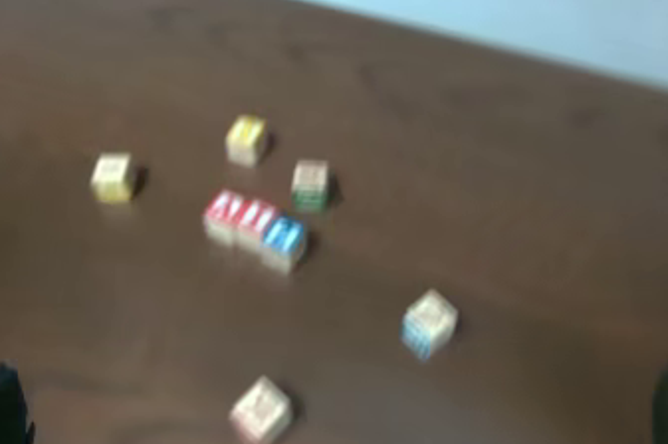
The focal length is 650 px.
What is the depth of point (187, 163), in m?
0.66
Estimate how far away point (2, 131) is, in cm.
69.6
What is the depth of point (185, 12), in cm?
83.7
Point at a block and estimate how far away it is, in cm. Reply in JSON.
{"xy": [429, 322], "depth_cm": 50.2}
